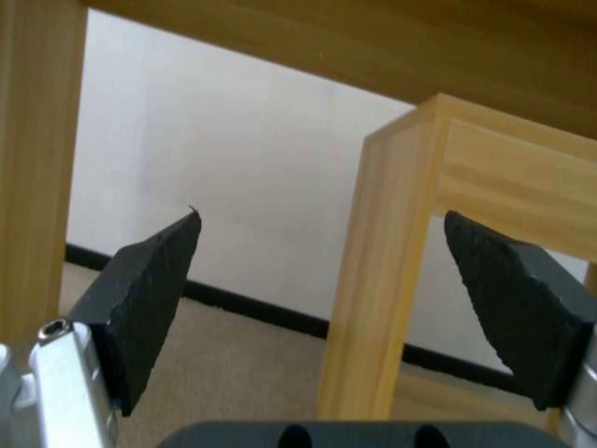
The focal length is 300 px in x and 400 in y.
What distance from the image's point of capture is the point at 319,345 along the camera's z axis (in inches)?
35.47

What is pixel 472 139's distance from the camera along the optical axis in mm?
262

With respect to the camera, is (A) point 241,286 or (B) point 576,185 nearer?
(B) point 576,185

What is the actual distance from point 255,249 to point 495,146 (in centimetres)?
73.2

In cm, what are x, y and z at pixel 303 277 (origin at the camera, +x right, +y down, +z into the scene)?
(1.2, 12.3, 92.5)

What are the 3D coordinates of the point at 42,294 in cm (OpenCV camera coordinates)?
(-62.2, 12.9, 72.4)

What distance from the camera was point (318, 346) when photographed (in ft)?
2.934

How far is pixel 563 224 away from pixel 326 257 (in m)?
0.675

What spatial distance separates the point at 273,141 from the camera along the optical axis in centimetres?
88.8

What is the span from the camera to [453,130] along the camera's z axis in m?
0.263

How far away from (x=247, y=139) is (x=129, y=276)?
0.834 m

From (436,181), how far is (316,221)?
645 millimetres

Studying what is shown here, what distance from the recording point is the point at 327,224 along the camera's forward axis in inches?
35.73

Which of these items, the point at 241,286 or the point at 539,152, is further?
the point at 241,286

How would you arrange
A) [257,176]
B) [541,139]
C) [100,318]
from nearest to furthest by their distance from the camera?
[100,318] → [541,139] → [257,176]

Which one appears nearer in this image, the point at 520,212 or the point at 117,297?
the point at 117,297

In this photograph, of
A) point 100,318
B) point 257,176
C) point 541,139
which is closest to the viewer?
point 100,318

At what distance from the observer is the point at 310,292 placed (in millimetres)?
929

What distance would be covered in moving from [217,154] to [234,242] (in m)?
0.204

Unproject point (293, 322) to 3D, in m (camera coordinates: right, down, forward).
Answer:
(-0.019, 0.228, 0.933)

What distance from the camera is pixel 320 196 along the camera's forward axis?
2.953 feet

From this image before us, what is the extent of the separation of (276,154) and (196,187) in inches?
9.87

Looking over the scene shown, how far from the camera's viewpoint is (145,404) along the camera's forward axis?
1.755 ft
